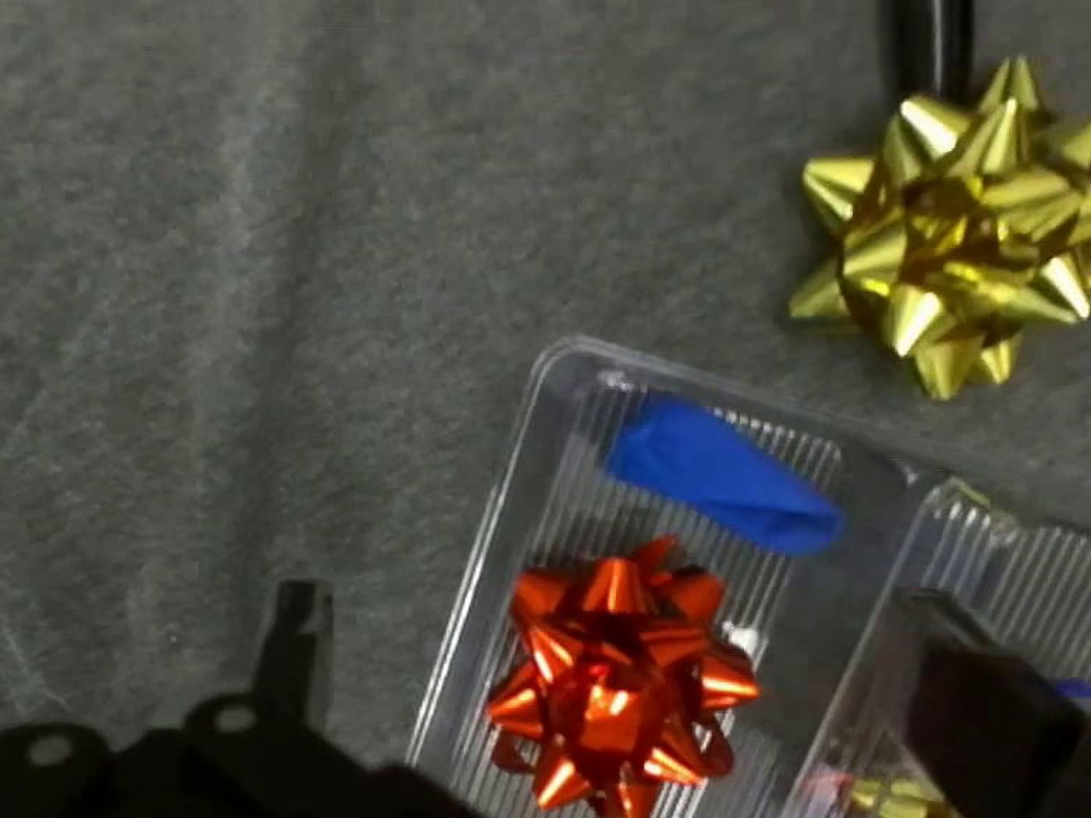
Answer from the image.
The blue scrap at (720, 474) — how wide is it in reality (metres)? About 0.022 m
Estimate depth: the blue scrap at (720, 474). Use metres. About 0.239 m
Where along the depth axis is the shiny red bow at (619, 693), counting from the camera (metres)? About 0.234 m
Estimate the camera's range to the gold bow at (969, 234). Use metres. About 0.221 m
